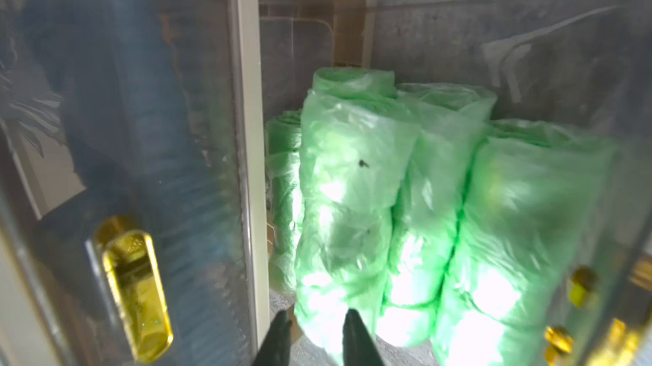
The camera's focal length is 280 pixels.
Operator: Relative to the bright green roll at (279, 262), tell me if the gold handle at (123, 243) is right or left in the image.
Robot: Left
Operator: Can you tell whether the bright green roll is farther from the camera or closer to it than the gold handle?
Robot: Farther
